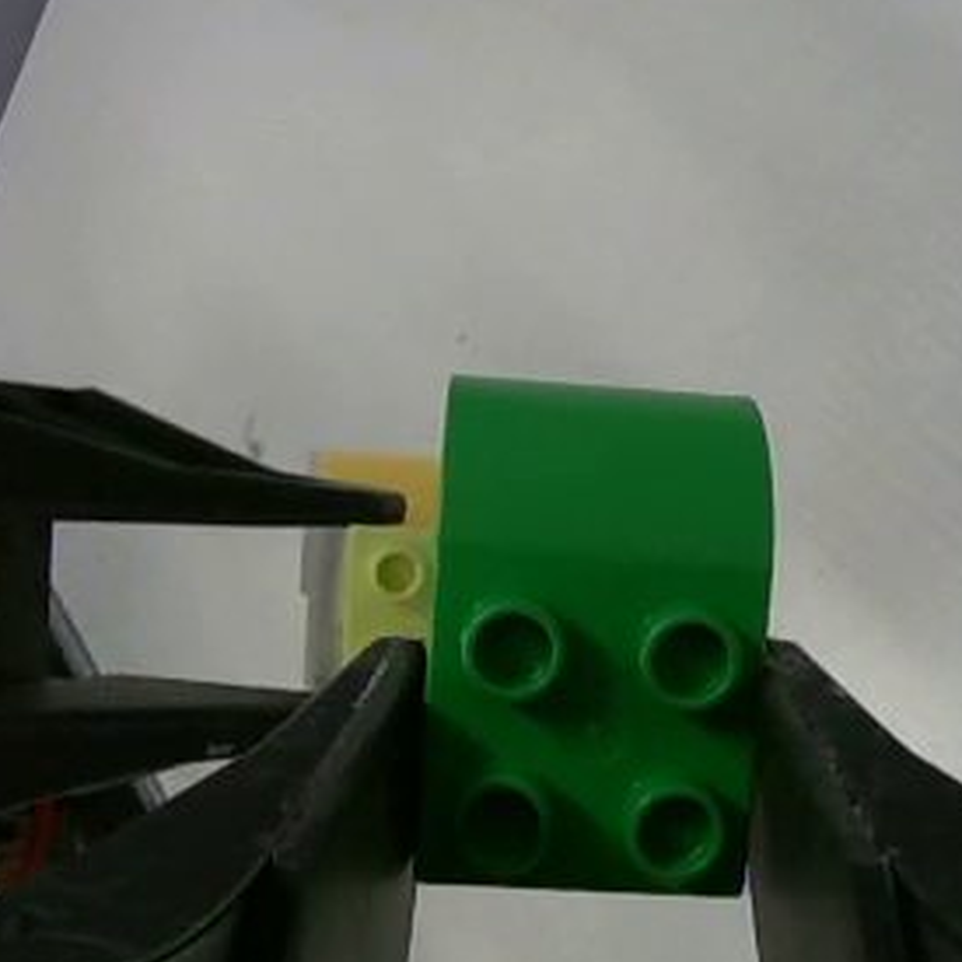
the glossy lime brick @ (606, 522) breadth	31mm
the glossy lime brick @ (606, 522) depth	131mm
the glossy lime brick @ (606, 522) major axis length	48mm
